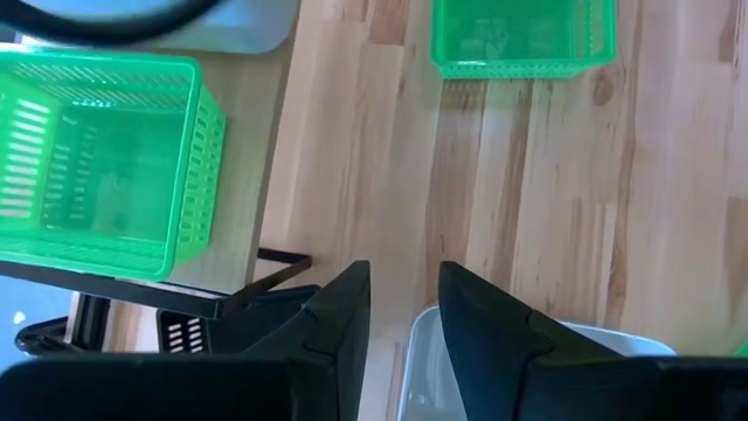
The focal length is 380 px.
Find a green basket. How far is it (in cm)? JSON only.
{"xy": [112, 118], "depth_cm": 25.2}
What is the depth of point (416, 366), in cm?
36.3
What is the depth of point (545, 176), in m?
0.365
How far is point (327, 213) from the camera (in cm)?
38.6
